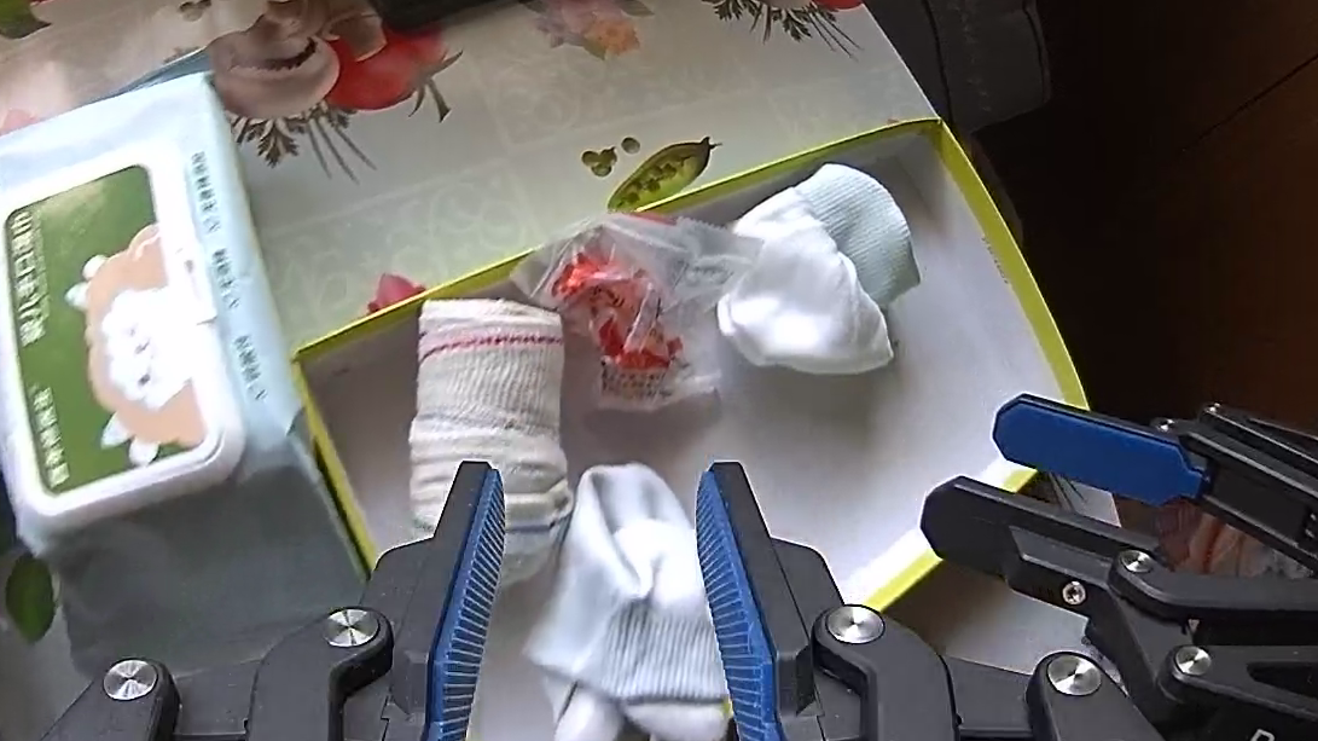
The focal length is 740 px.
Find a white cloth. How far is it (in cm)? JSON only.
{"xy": [487, 354], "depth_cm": 19.9}
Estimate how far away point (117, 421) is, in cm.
15.0
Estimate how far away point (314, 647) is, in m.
0.07
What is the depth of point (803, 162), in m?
0.28
